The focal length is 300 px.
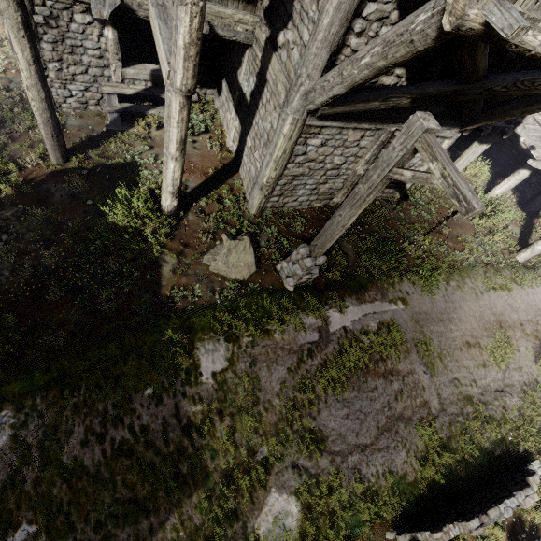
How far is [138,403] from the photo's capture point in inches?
230

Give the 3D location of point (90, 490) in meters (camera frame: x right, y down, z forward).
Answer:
(-3.05, 3.73, 5.20)

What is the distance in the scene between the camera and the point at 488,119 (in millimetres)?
6926

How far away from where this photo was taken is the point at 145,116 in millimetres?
9548

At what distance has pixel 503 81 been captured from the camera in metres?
4.93

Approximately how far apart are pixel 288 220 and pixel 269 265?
5.17 ft

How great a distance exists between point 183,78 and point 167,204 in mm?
3192

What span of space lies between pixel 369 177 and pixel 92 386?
628cm

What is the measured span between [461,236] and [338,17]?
8.25 m

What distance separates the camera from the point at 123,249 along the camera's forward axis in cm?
743

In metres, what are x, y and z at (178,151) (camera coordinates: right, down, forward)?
(-1.85, -2.42, 6.15)

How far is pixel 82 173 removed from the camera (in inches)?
317

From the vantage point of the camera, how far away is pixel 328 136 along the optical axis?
6.76 metres

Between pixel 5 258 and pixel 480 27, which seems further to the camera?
pixel 5 258

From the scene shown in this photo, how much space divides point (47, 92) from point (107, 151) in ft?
6.98

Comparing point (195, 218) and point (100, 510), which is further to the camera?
point (195, 218)

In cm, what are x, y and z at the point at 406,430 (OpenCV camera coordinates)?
(304, 355, 656)

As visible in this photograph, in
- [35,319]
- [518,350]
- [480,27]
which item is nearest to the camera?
[480,27]

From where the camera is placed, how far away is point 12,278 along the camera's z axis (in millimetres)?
6842

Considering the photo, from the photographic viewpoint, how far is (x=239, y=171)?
30.1 ft

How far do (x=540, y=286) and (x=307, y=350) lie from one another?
8.69 metres

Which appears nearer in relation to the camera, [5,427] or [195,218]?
[5,427]

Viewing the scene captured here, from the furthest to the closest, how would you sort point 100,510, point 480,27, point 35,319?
point 35,319 → point 100,510 → point 480,27
